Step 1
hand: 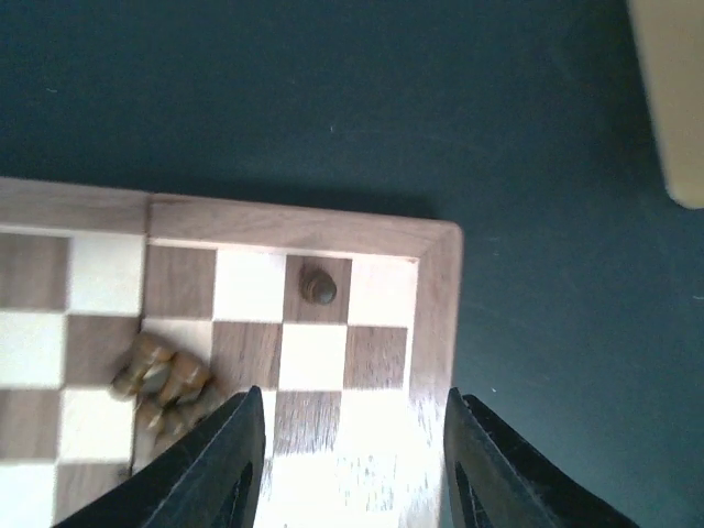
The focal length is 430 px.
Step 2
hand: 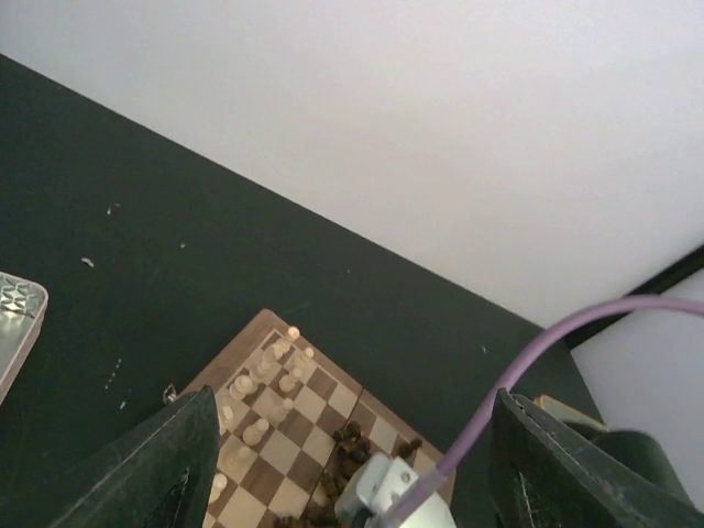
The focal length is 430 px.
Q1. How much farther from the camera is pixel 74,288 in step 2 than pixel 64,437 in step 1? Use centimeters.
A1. 22.4 centimeters

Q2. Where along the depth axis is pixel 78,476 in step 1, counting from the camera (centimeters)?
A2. 17.6 centimeters

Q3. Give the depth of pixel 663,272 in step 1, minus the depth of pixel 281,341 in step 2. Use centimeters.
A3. -18.1 centimeters

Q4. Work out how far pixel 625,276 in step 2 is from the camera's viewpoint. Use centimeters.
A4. 89.8 centimeters

